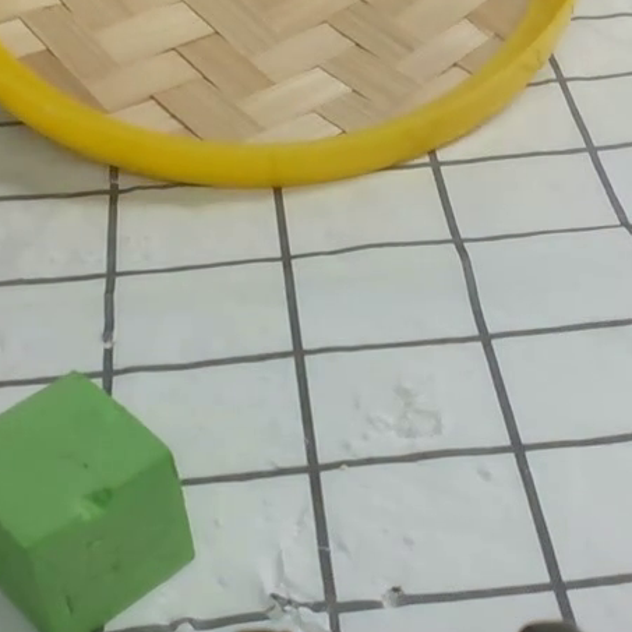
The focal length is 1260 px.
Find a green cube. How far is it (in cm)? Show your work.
Location: (62, 480)
Endpoints: (7, 410), (137, 598)
Size in the image = sqrt((137 - 7)^2 + (598 - 410)^2) = 229 px
Physical size: about 4.6 cm
Distance = focal length * physical size / size in the image = 1260 * 4.6 / 229 = 25.3 cm
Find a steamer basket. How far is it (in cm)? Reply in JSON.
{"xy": [253, 27], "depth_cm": 41.1}
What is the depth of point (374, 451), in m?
0.29
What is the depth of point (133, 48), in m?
0.40
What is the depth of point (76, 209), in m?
0.37
